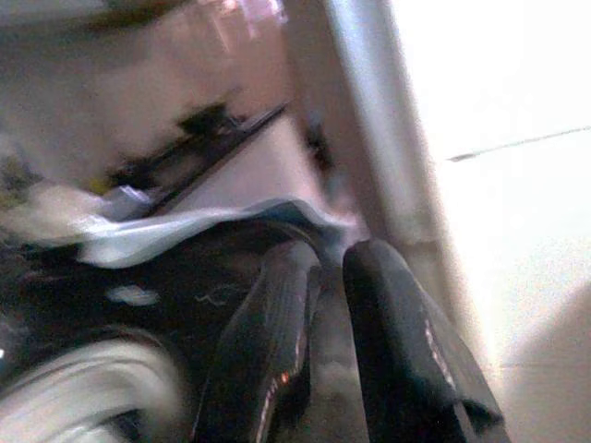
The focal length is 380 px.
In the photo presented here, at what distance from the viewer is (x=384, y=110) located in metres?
0.324

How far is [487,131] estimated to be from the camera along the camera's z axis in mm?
318

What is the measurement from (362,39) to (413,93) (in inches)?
2.39

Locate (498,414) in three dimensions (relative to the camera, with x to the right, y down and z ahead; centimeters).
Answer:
(3.2, 3.1, 6.0)

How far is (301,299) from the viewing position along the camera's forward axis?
0.232ft

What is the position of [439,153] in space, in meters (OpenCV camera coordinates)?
(0.125, -0.060, 0.336)

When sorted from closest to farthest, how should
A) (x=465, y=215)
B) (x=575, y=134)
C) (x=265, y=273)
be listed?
1. (x=265, y=273)
2. (x=575, y=134)
3. (x=465, y=215)

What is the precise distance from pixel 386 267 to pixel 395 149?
0.283 meters

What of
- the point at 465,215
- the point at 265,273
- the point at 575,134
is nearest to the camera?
the point at 265,273

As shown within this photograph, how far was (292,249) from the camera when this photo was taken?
0.088 m

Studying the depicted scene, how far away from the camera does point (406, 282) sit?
74 millimetres

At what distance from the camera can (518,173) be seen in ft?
1.079

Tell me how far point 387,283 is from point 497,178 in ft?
1.025

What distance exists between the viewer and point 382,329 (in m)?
0.066

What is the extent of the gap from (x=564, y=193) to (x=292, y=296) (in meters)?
0.349

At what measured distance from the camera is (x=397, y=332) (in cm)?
6.4

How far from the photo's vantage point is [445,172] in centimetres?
34.4

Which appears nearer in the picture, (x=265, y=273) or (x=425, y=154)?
(x=265, y=273)

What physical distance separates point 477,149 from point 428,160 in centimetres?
4.2

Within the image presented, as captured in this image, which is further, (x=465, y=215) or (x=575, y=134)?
(x=465, y=215)

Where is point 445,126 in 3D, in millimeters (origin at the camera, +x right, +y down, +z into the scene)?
(126, -81, 323)

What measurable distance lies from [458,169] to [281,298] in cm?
31.4
